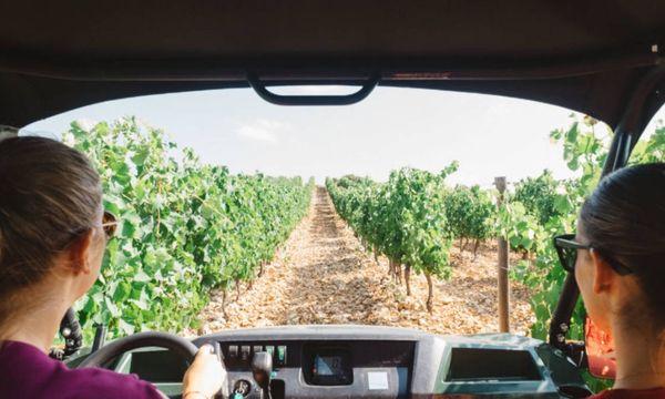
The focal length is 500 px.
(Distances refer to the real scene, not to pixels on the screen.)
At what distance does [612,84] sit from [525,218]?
3704mm

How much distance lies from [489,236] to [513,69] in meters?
17.3

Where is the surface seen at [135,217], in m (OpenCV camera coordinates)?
(-1.44, 0.13, 3.68)

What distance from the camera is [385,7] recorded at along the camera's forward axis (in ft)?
4.43

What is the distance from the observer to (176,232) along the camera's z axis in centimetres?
581

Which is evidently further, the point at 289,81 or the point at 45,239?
the point at 289,81

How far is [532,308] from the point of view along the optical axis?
412 cm

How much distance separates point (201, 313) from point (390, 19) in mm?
8224

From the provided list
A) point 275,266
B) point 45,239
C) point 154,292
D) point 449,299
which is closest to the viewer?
point 45,239

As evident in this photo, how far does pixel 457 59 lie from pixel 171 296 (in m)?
4.97

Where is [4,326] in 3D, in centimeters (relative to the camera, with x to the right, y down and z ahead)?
(-58, 22, 88)

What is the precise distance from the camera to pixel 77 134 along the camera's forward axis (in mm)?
3867

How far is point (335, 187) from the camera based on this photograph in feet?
168

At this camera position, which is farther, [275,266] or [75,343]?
[275,266]

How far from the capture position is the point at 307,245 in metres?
21.1

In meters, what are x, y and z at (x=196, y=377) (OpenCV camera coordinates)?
(-0.32, 0.42, 1.18)

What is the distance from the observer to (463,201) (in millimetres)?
19188

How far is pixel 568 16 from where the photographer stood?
4.62ft

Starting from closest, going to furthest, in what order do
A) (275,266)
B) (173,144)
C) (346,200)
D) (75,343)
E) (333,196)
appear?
1. (75,343)
2. (173,144)
3. (275,266)
4. (346,200)
5. (333,196)

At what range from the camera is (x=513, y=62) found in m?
1.63

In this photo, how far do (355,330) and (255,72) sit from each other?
1.02m

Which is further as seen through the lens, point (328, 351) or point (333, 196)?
point (333, 196)

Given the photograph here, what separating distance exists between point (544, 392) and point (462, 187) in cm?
2311
